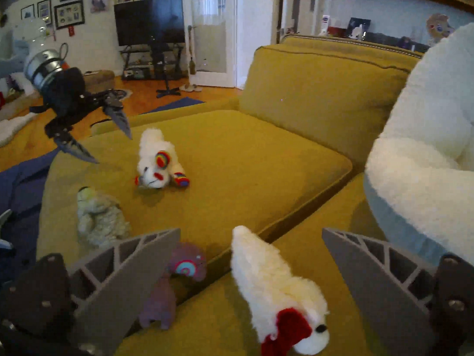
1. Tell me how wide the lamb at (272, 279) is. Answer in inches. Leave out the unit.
2.8
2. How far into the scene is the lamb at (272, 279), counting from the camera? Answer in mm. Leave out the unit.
212
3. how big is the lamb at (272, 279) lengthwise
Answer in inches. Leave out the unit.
5.1
